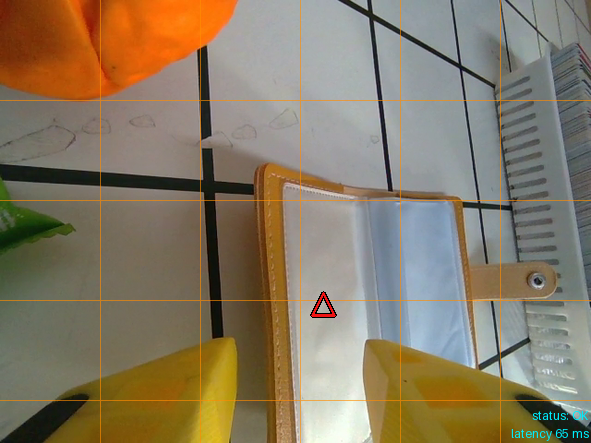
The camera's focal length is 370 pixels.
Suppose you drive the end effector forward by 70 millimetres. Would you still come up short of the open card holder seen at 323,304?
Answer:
no
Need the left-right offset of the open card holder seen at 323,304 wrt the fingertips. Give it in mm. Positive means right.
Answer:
9
